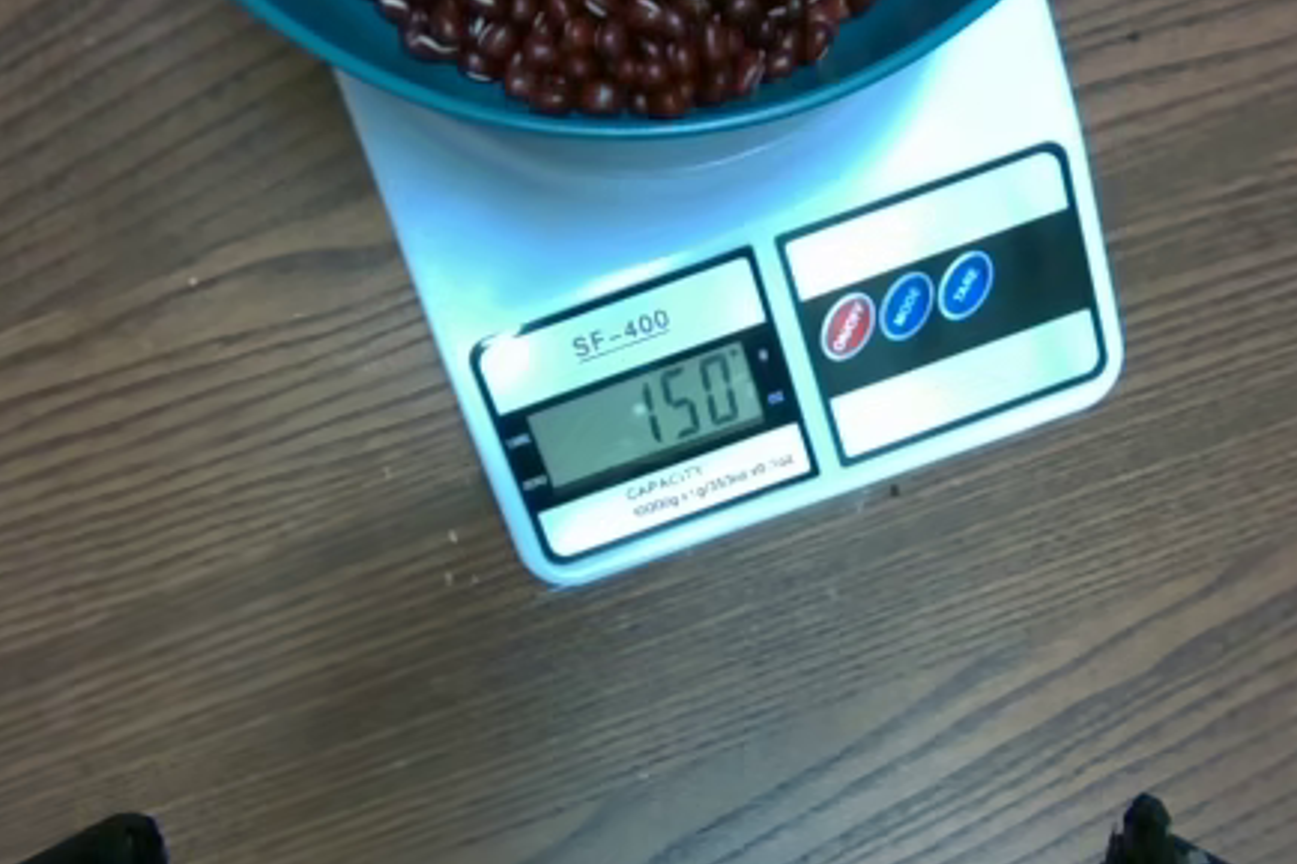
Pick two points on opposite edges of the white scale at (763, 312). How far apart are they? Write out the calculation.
Actual span ≈ 15.3 cm
Edges: (437, 337), (1089, 174)
Apparent span = √((1089 − 437)² + (337 − 174)²) = 672 px
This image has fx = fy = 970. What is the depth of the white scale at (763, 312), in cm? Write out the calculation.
Depth = focal length × actual span ÷ apparent span = 970 × 15.3 ÷ 672 = 22.1 cm
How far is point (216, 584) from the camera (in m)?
0.247
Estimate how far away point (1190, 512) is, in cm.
25.4
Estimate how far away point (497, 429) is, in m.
0.225
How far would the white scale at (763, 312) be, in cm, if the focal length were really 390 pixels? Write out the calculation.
Depth = focal length × actual span ÷ apparent span = 390 × 15.3 ÷ 672 = 8.9 cm
